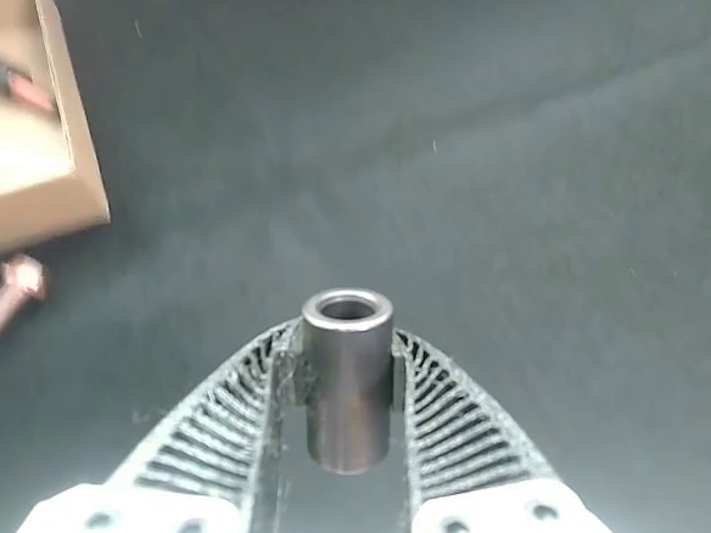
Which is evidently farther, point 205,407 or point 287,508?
point 287,508

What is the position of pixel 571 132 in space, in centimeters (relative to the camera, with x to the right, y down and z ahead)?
(12.1, -7.5, 30.7)

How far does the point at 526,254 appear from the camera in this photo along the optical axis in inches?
10.83

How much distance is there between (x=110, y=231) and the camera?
28.0 centimetres

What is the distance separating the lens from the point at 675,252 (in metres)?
0.276

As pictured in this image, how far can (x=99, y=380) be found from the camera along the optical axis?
0.818ft

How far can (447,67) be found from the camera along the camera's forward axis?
0.327 metres

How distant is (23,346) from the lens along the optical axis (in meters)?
0.256

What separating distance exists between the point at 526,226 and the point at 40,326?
23.9 centimetres

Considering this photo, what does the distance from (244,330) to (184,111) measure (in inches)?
5.38

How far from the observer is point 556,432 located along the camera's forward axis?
0.785 feet

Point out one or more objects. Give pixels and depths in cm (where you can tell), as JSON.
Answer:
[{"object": "dark sleeve", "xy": [348, 380], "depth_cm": 11.5}, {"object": "bolt", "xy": [5, 299], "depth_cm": 25.4}, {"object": "task box", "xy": [29, 172]}]

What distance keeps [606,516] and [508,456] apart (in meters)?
0.171

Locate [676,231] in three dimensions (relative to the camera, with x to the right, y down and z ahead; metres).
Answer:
(0.163, -0.018, 0.281)

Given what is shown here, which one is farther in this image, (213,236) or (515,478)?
(213,236)

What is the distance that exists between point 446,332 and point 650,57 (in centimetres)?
22.1

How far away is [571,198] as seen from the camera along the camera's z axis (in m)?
0.289
